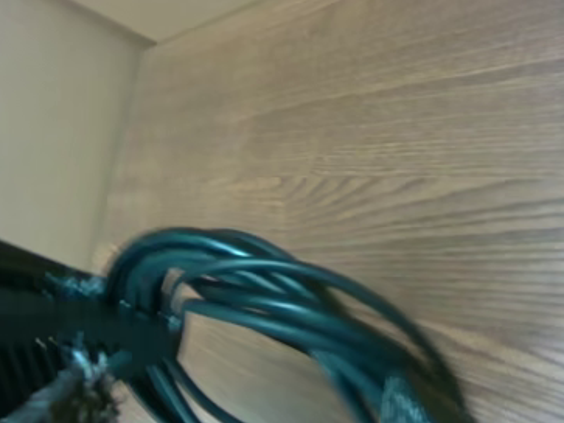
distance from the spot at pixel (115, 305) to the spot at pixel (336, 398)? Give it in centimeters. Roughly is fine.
35 cm
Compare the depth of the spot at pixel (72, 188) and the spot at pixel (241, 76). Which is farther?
the spot at pixel (72, 188)
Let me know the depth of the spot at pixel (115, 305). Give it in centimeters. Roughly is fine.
16 cm
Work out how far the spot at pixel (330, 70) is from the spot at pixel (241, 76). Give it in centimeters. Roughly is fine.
17 cm
